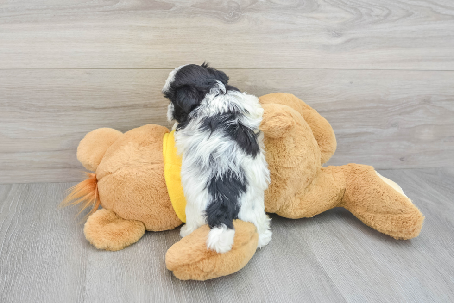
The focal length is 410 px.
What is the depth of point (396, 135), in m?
0.89
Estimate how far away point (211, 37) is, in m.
0.72
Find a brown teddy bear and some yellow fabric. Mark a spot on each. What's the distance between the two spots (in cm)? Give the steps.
Brown teddy bear: pixel (289, 193), depth: about 66.5 cm
Yellow fabric: pixel (174, 176), depth: about 61.9 cm
Difference across the image: about 18.5 cm
Depth difference = 66.5 - 61.9 = 4.6 cm
Straight-line distance = sqrt(difference across the image^2 + depth difference^2) = sqrt(18.5^2 + 4.6^2) = 19.1 cm
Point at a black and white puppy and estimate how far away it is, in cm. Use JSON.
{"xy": [218, 153], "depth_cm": 55.6}
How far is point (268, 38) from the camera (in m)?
0.74
